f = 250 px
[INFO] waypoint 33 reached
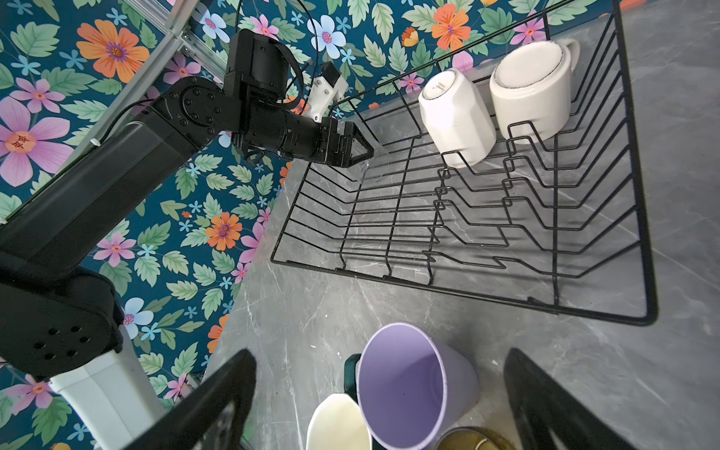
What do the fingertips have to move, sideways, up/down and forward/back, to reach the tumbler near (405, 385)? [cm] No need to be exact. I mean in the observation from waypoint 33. right: 4 cm; down: 19 cm; forward: 11 cm
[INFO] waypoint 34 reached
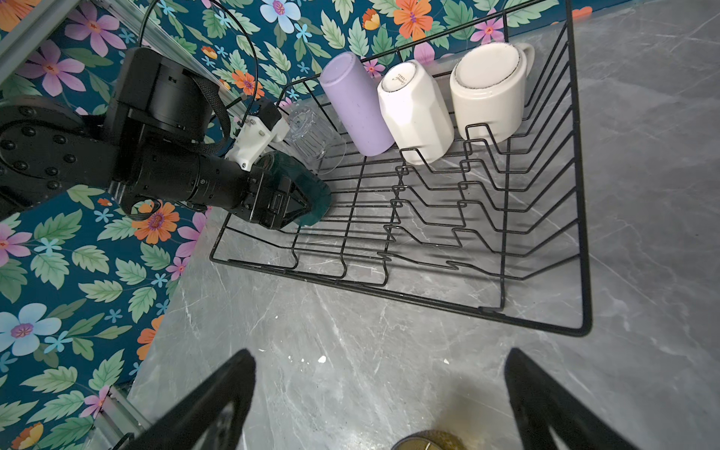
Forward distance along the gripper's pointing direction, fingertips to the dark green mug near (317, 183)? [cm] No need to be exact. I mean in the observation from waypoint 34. 33 cm
